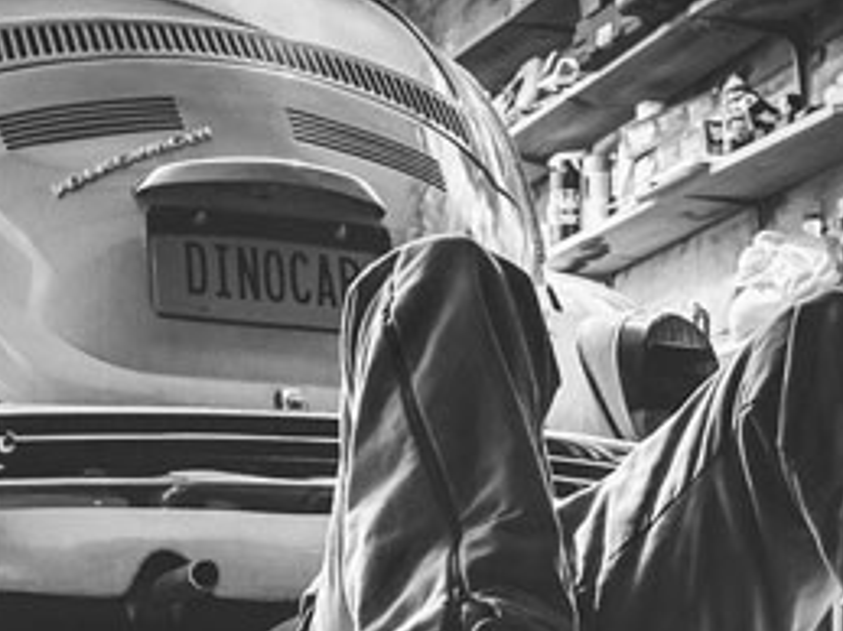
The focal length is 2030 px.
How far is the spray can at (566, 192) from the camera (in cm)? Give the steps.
Edges: (567, 153), (563, 241)
Physical span ≈ 31.3 cm
Span in the image = sqrt((567 - 563)^2 + (241 - 153)^2) = 88 px
Depth = focal length * physical span / span in the image = 2030 * 31.3 / 88 = 722.0 cm
